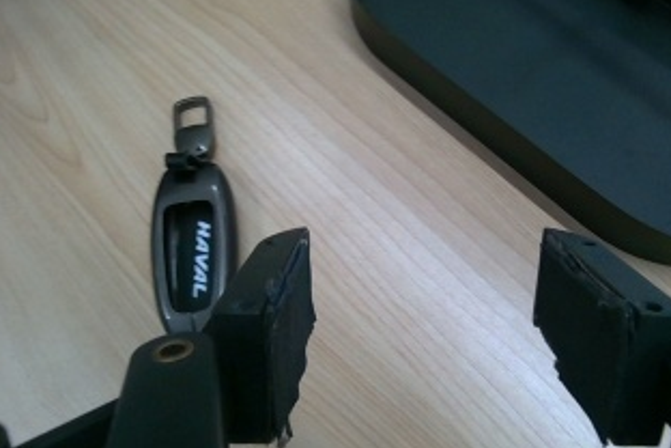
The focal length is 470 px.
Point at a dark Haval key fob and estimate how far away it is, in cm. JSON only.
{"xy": [192, 238], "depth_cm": 21.9}
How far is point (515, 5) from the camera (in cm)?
28.8
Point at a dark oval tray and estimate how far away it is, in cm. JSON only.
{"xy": [646, 91], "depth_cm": 26.3}
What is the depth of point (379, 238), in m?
0.24
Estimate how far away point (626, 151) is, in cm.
25.0
